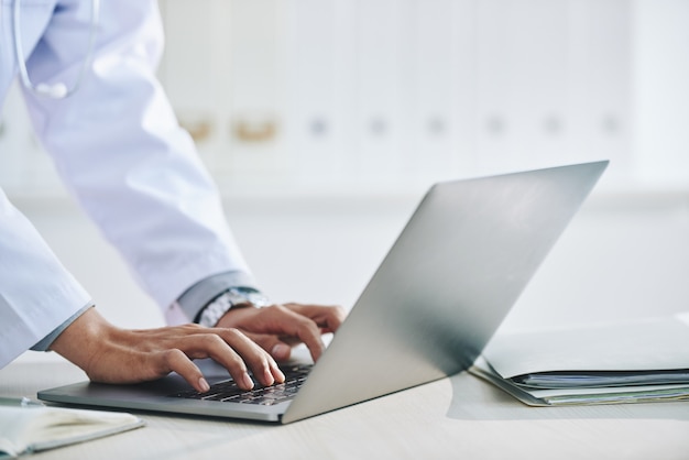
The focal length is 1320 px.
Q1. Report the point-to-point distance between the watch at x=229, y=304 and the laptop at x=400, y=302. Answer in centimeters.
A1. about 31.6 centimeters

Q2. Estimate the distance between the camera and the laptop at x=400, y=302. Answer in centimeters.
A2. about 80.1 centimeters

